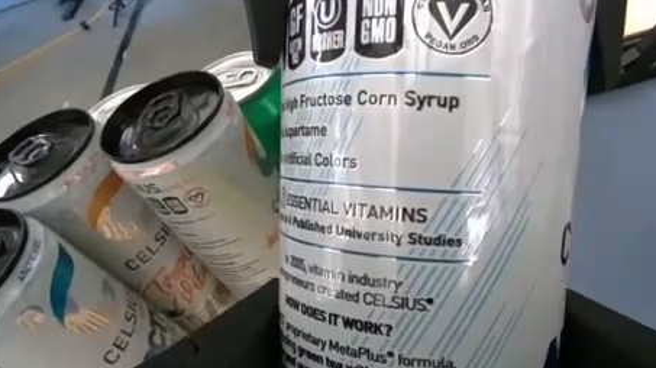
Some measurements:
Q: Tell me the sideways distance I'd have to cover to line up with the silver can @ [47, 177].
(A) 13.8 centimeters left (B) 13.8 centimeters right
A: (A)
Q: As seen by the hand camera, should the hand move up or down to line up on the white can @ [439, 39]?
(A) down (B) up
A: (B)
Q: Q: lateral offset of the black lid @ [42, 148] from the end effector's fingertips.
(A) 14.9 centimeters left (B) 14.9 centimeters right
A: (A)
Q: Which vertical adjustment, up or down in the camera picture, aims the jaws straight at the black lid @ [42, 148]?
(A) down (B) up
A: (B)
